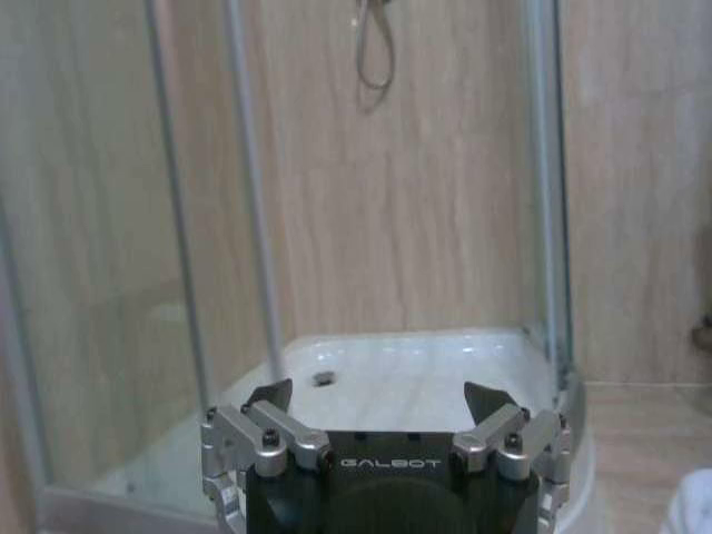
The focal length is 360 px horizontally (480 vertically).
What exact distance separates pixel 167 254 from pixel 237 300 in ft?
1.872

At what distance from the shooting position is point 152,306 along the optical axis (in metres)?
0.506

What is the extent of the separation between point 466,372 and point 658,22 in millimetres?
833

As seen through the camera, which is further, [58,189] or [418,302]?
[418,302]

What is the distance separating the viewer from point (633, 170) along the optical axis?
97.2cm

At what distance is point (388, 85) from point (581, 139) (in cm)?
57.5

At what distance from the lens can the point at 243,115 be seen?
44.2 centimetres

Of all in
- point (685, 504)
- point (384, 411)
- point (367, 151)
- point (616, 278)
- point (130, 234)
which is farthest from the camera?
point (367, 151)

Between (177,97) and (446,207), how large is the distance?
2.820 feet

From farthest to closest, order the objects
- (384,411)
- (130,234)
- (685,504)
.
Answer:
1. (384,411)
2. (685,504)
3. (130,234)

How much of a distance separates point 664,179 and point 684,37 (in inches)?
10.36

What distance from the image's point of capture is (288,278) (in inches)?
52.16

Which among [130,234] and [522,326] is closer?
[130,234]

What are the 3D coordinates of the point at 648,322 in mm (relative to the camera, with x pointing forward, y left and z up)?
(994, -793, -101)

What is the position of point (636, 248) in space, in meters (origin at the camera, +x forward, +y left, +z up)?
(0.987, -0.757, 0.050)

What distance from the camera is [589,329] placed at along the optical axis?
1.049m

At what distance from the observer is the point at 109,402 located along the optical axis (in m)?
0.567

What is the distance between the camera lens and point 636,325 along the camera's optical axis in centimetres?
100.5

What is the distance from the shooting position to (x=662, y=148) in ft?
3.106

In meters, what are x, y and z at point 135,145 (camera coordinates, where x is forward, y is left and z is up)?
(0.479, 0.299, 0.127)

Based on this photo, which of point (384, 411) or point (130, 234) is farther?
point (384, 411)

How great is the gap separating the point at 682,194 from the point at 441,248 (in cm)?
63.0

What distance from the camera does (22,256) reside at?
56.5 centimetres
